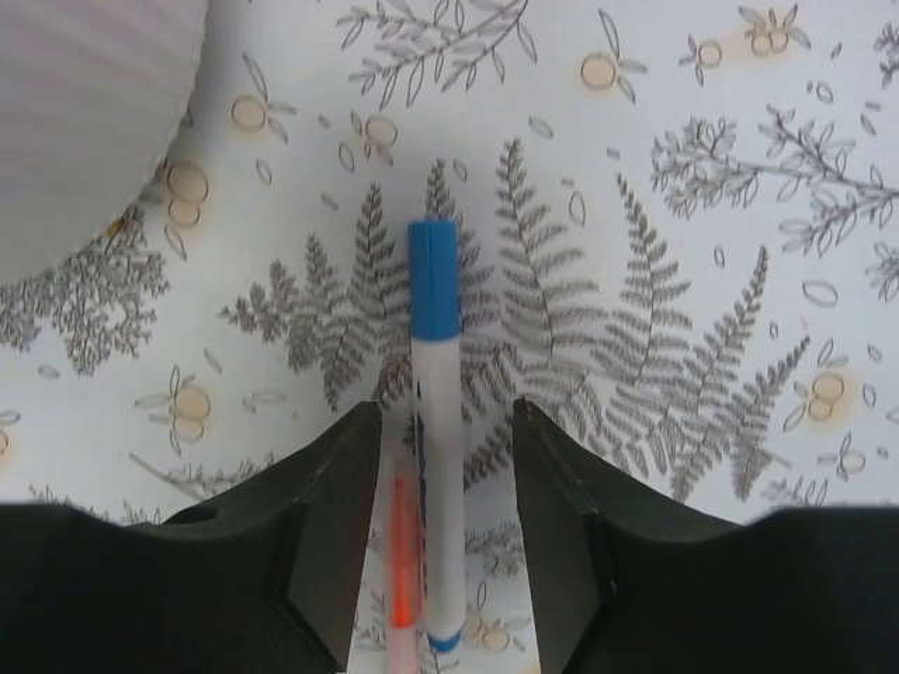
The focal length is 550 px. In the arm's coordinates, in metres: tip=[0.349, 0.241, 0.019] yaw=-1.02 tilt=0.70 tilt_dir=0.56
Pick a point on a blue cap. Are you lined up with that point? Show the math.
Blue cap: pixel (431, 238)
Where the gripper would land if lowered straight down: (444, 414)
Gap right in the image ≈ -0.003 m
Gap up in the image ≈ 0.047 m
Image right, in the arm's axes = (cos(yaw), sin(yaw)) = (cos(-1.02), sin(-1.02)) = (0.523, -0.852)
Image up, in the arm's axes = (-sin(yaw), cos(yaw)) = (0.852, 0.523)
Move = gap right * image right + gap up * image up = -0.003 * (0.523, -0.852) + 0.047 * (0.852, 0.523) = (0.038, 0.027) m
Target = tip + move = (0.349, 0.241) + (0.038, 0.027) = (0.387, 0.268) m
Distance to move = sqrt(0.038^2 + 0.027^2) = 0.047 m
Lined up (within 0.02 m)? 0.047 >= 0.02, so no
